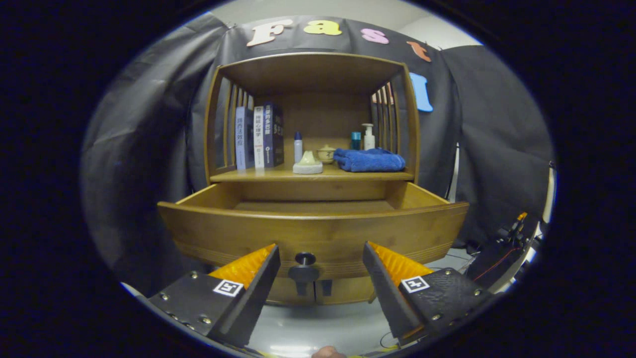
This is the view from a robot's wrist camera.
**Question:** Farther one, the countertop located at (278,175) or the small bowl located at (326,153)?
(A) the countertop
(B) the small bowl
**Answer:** (B)

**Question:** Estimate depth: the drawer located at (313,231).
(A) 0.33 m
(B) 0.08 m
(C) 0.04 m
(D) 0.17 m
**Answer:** (D)

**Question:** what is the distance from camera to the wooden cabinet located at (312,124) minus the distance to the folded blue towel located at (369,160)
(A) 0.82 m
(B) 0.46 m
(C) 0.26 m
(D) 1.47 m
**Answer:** (C)

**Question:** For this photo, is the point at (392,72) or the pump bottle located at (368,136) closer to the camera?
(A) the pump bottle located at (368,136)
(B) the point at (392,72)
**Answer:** (B)

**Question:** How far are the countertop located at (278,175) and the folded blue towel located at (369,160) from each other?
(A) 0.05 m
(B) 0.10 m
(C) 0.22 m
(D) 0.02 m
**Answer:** (C)

